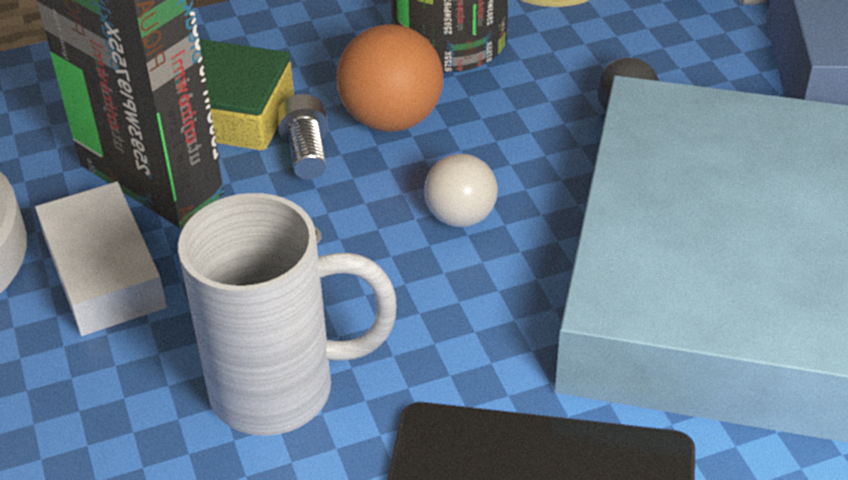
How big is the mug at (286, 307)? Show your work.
Actual span ≈ 9.8 cm
Edge pixels: (194, 327), (392, 286)
Apparent span = sqrt((392 - 194)^2 + (327 - 286)^2) = 202 px
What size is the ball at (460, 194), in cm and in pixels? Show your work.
Actual span ≈ 4.1 cm
Edge pixels: (460, 154), (460, 226)
Apparent span = 226 - 154 = 72 px
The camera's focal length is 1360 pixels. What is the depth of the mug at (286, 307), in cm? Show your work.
Distance from the camera = focal length * actual span / apparent span = 1360 * 9.8 / 202 = 66.0 cm
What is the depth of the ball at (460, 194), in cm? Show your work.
Distance from the camera = focal length * actual span / apparent span = 1360 * 4.1 / 72 = 77.4 cm
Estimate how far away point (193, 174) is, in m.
0.791
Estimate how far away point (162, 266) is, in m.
0.785
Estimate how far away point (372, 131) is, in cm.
86.6
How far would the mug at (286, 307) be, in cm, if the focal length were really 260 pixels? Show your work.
Distance from the camera = focal length * actual span / apparent span = 260 * 9.8 / 202 = 12.6 cm
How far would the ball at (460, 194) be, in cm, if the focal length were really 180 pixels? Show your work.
Distance from the camera = focal length * actual span / apparent span = 180 * 4.1 / 72 = 10.2 cm
